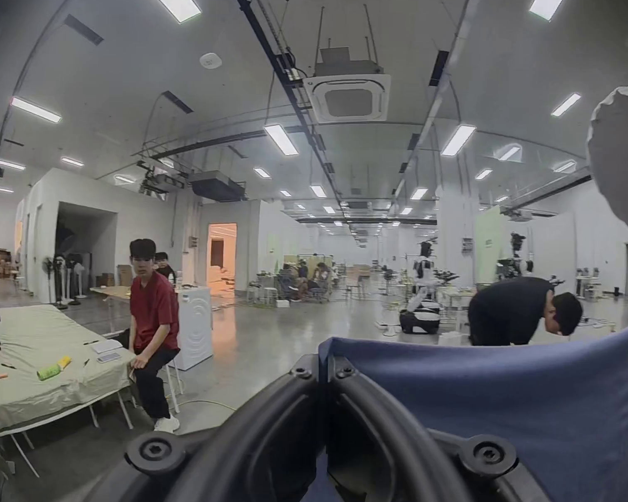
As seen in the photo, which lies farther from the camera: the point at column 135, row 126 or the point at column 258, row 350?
The point at column 135, row 126
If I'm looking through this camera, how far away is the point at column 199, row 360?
2.27 meters
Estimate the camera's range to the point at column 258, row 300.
6.42 meters
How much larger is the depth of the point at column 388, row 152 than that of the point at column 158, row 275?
6.12 meters
